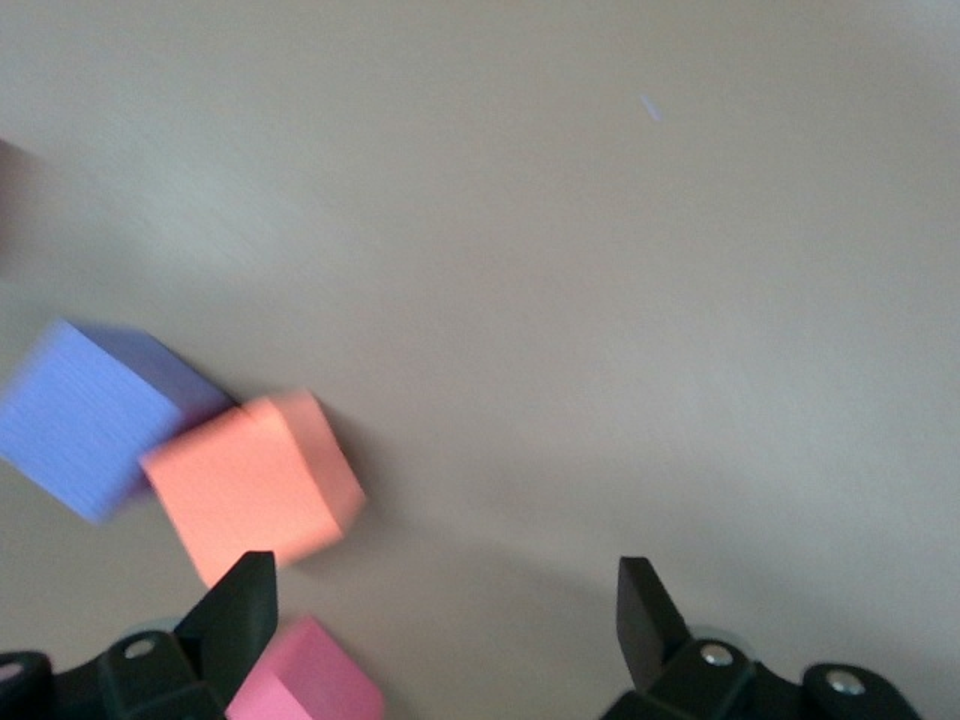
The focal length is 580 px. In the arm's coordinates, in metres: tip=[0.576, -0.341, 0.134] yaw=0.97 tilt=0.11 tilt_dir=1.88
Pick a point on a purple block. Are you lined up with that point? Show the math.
Purple block: pixel (98, 396)
Going straight down, the gripper lands at: (447, 486)
Offset right in the picture ≈ -0.141 m
Offset up in the picture ≈ 0.052 m
Picture right, in the arm's axes = (cos(yaw), sin(yaw)) = (cos(0.97), sin(0.97)) = (0.565, 0.825)
Picture up, in the arm's axes = (-sin(yaw), cos(yaw)) = (-0.825, 0.565)
Move = offset right * picture right + offset up * picture up = -0.141 * (0.565, 0.825) + 0.052 * (-0.825, 0.565) = (-0.123, -0.087) m
Goal = tip + move = (0.576, -0.341) + (-0.123, -0.087) = (0.453, -0.428) m
Length of the move = sqrt((-0.123)^2 + (-0.087)^2) = 0.151 m
Lined up (within 0.02 m)? 0.151 >= 0.02, so no
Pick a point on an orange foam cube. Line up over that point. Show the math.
Orange foam cube: pixel (261, 479)
Going straight down, the gripper lands at: (447, 486)
Offset right in the picture ≈ -0.076 m
Offset up in the picture ≈ 0.017 m
Picture right, in the arm's axes = (cos(yaw), sin(yaw)) = (cos(0.97), sin(0.97)) = (0.565, 0.825)
Picture up, in the arm's axes = (-sin(yaw), cos(yaw)) = (-0.825, 0.565)
Move = offset right * picture right + offset up * picture up = -0.076 * (0.565, 0.825) + 0.017 * (-0.825, 0.565) = (-0.057, -0.053) m
Goal = tip + move = (0.576, -0.341) + (-0.057, -0.053) = (0.519, -0.394) m
Length of the move = sqrt((-0.057)^2 + (-0.053)^2) = 0.078 m
Lined up to begin with (within 0.02 m)? 0.078 >= 0.02, so no
